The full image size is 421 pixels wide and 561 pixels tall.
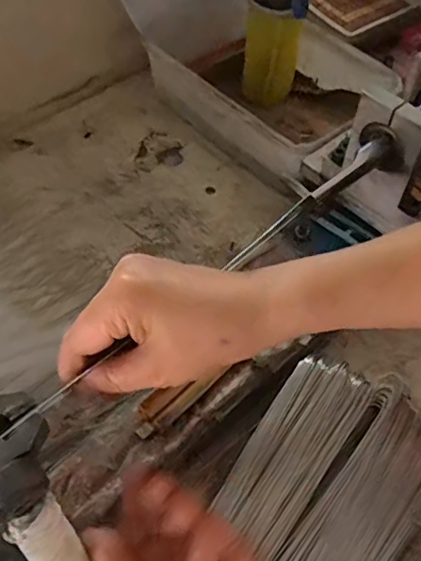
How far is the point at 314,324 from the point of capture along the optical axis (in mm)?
289

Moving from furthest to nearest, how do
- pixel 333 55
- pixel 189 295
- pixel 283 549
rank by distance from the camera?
pixel 333 55 > pixel 283 549 > pixel 189 295

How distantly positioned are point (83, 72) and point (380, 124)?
15.31 inches

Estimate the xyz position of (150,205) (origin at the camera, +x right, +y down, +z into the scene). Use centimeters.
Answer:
(-6.3, -7.8, 57.4)

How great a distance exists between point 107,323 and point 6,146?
0.42 meters

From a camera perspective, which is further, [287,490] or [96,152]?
[96,152]

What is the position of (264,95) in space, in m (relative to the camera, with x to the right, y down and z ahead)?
(0.062, -0.212, 0.629)

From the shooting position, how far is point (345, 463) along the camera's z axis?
1.264ft

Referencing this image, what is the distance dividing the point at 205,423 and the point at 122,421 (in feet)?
0.20

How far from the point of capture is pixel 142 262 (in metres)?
0.29

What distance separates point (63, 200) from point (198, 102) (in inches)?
6.93

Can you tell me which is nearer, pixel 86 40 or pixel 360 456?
pixel 360 456

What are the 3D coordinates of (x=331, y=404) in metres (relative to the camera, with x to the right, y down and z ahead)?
(0.089, 0.090, 0.398)

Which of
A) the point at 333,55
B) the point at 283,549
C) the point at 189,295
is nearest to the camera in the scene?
the point at 189,295

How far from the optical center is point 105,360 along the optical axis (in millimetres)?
299

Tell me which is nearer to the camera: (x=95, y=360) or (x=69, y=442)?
(x=95, y=360)

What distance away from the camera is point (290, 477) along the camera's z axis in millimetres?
384

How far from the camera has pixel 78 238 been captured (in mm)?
544

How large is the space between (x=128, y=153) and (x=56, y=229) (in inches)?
5.08

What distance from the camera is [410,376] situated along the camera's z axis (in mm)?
467

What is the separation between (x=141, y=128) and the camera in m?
0.64

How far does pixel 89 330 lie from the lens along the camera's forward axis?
0.29 metres

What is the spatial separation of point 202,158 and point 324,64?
0.18 metres
